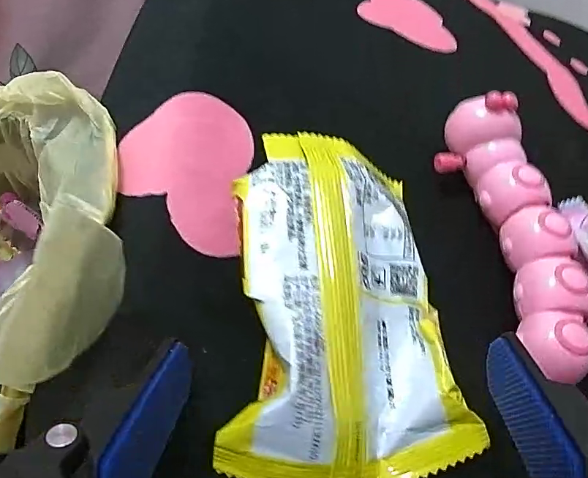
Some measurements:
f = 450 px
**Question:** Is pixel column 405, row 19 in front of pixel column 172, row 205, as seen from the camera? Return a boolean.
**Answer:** false

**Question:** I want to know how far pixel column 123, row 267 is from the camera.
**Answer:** approximately 12.5 centimeters

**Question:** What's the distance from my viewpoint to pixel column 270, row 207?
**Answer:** approximately 14.1 centimeters

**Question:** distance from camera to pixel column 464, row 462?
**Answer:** approximately 12.0 centimeters

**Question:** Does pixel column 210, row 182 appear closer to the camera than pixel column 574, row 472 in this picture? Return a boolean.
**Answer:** false

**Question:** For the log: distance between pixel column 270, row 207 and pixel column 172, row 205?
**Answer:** approximately 4.1 centimeters

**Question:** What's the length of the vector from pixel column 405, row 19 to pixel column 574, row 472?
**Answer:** approximately 31.3 centimeters

